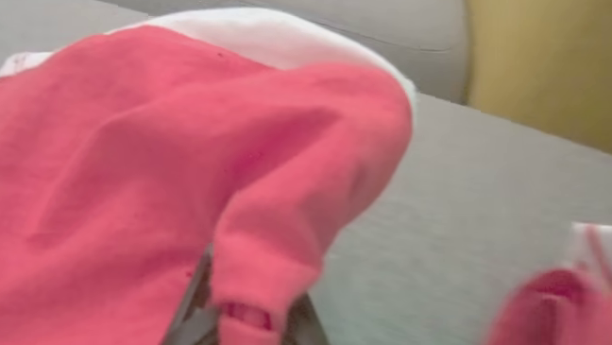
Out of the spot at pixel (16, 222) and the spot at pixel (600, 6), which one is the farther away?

spot at pixel (600, 6)

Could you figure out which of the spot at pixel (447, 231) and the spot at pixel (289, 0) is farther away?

spot at pixel (289, 0)

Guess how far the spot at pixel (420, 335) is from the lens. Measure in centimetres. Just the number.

17.6

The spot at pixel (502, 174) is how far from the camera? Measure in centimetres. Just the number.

28.2

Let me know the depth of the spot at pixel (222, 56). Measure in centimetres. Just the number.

12.3

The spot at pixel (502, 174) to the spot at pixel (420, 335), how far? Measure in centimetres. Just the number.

13.9

